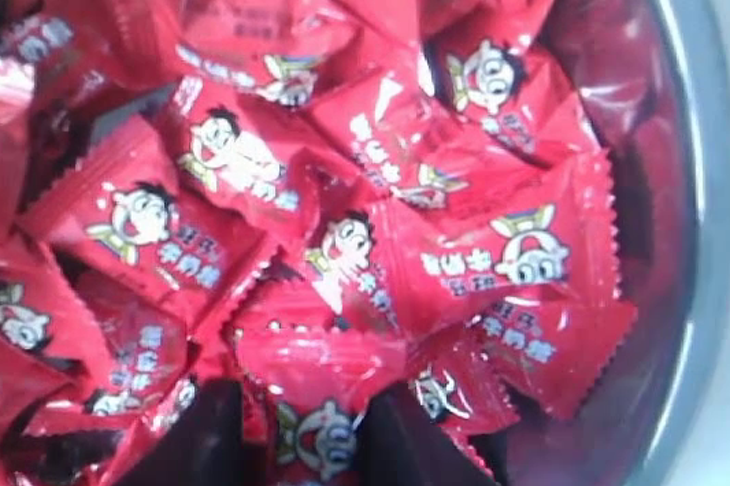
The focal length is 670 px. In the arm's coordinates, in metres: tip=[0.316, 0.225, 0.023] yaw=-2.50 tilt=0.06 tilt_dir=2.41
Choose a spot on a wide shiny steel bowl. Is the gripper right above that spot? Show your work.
Wide shiny steel bowl: pixel (633, 34)
Where the gripper would land: (304, 424)
Gap right in the image ~ 0.051 m
Gap up in the image ~ 0.067 m
Image right, in the arm's axes = (cos(yaw), sin(yaw)) = (cos(-2.50), sin(-2.50)) = (-0.801, -0.598)
Image up, in the arm's axes = (-sin(yaw), cos(yaw)) = (0.598, -0.801)
Move = gap right * image right + gap up * image up = 0.051 * (-0.801, -0.598) + 0.067 * (0.598, -0.801) = (-0.001, -0.084) m
Goal = tip + move = (0.316, 0.225) + (-0.001, -0.084) = (0.315, 0.141) m
Length of the move = sqrt((-0.001)**2 + (-0.084)**2) = 0.084 m
Lined up (within 0.02 m)? 0.084 >= 0.02, so no
